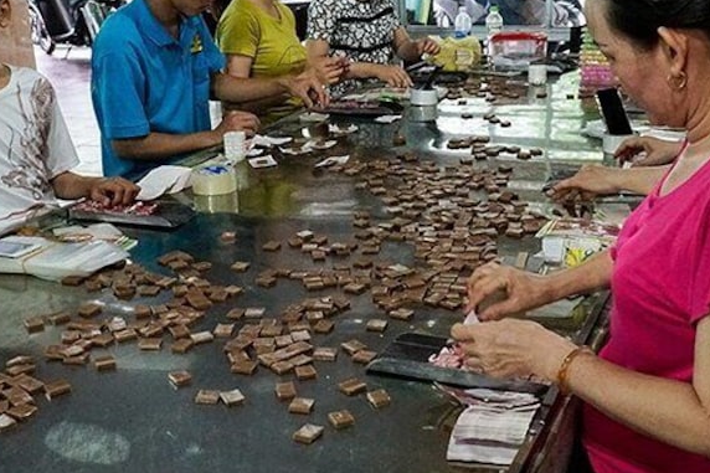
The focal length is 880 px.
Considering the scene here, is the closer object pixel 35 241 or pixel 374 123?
pixel 35 241

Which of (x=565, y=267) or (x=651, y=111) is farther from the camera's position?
(x=565, y=267)

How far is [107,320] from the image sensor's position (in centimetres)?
178

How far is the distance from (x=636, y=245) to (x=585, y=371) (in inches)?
8.3

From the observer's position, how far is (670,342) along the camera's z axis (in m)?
1.30

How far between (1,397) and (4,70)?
4.57 ft

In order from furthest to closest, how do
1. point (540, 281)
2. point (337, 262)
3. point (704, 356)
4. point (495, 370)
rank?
point (337, 262) > point (540, 281) > point (495, 370) > point (704, 356)

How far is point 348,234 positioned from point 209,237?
35 cm

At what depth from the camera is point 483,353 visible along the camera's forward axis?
54.1 inches

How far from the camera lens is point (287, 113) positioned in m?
3.69

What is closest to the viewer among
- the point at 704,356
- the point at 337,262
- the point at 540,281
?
the point at 704,356

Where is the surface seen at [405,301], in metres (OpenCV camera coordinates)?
(0.10, 0.13, 1.81)

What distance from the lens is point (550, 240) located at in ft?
6.50

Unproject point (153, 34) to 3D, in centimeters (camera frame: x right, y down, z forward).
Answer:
(-70, -71, 308)

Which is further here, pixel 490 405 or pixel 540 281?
pixel 540 281

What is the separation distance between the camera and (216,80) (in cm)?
369

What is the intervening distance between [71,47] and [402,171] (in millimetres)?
11331

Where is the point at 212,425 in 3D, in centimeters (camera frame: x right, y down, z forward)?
(-22, 30, 141)

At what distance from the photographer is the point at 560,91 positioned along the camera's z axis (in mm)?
4003

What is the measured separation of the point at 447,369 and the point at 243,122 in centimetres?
178

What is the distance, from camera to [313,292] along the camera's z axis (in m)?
1.90

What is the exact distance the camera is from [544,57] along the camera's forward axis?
4.76 meters

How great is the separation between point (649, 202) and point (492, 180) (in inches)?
46.7
